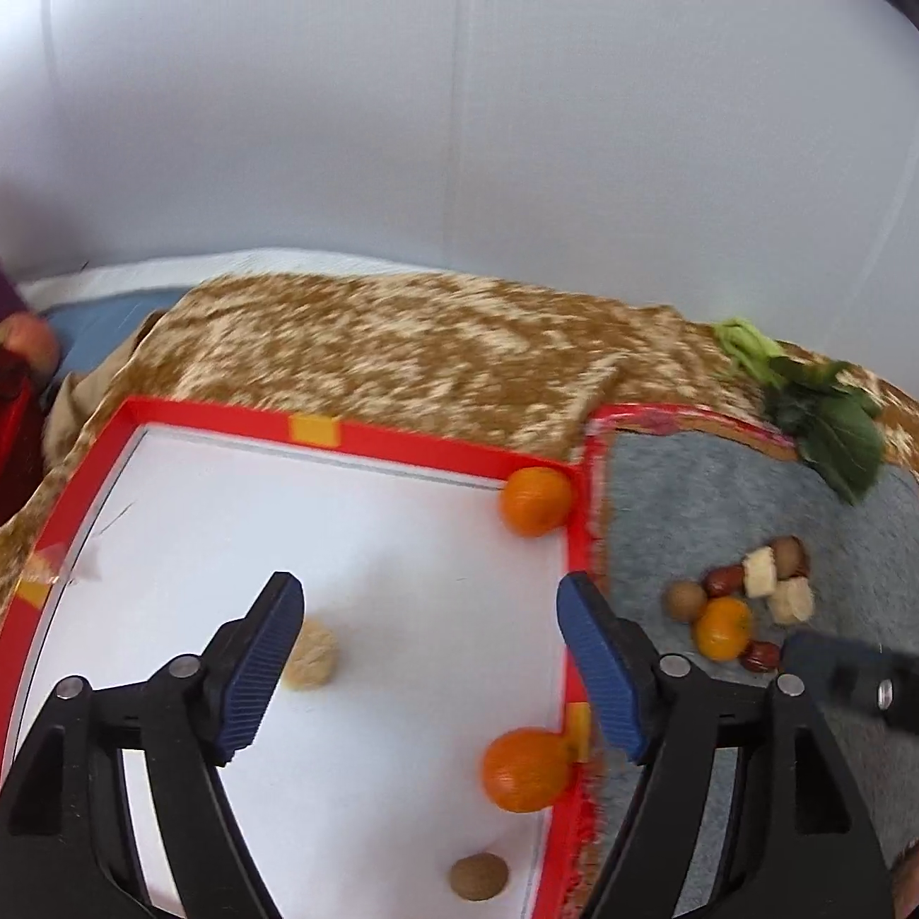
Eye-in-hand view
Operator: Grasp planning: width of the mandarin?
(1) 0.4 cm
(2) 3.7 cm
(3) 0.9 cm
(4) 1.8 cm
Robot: (2) 3.7 cm
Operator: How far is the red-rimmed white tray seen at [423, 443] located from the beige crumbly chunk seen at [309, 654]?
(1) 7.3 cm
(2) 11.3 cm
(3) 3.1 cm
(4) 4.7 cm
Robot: (2) 11.3 cm
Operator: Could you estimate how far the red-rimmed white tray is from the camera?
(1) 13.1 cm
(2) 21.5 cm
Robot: (2) 21.5 cm
